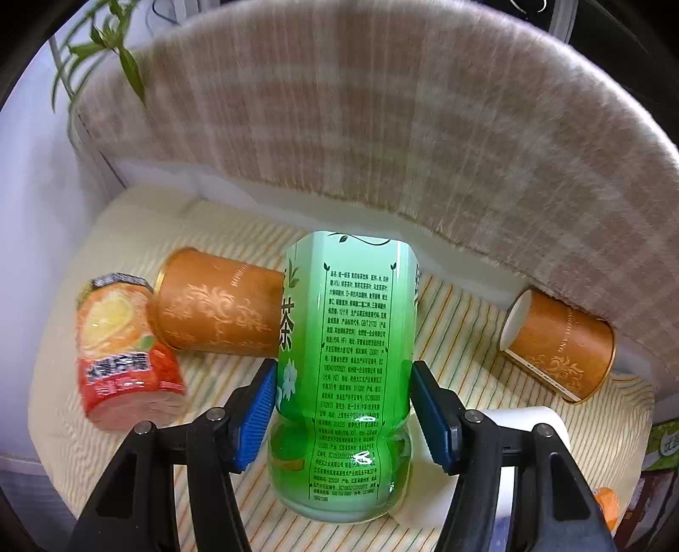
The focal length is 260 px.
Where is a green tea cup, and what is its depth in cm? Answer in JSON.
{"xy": [346, 361], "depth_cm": 8.6}
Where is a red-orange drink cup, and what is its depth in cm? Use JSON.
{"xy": [123, 347], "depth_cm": 11.2}
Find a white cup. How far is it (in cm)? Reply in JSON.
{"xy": [532, 416], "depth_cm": 10.7}
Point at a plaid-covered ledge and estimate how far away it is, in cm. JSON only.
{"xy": [382, 127], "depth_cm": 10.6}
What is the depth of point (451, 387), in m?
0.17
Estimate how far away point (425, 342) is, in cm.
18.6
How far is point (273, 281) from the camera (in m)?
0.15
